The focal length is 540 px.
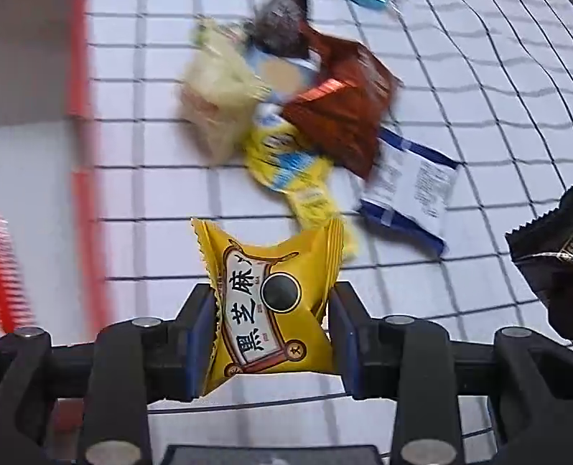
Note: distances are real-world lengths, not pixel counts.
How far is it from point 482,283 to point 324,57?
0.189 meters

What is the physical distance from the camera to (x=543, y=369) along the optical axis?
3.36 inches

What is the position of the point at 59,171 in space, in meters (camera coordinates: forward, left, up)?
(0.315, 0.143, 0.036)

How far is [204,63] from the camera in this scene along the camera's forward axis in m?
0.309

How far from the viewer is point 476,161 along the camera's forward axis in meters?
0.395

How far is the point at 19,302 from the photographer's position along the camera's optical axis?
0.262m

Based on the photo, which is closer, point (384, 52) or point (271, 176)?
point (271, 176)

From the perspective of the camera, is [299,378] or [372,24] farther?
[372,24]

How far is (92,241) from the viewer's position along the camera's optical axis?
0.190 metres

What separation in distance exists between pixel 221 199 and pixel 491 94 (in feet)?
0.861

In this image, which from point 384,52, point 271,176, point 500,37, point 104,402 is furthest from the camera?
point 500,37

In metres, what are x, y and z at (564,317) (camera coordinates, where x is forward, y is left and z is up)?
(0.164, -0.094, -0.031)

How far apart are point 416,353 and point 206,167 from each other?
26.6 centimetres

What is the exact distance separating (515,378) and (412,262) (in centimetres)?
26.4

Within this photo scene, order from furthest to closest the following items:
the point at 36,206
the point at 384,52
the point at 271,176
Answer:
1. the point at 384,52
2. the point at 271,176
3. the point at 36,206

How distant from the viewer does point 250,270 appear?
5.90 inches

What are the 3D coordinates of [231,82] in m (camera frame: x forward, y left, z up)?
(0.308, 0.032, 0.089)

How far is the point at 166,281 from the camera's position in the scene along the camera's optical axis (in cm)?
30.0

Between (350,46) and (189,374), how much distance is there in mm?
293

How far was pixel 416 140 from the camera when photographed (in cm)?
39.3

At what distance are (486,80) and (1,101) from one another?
396 mm

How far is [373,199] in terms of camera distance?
13.25 inches
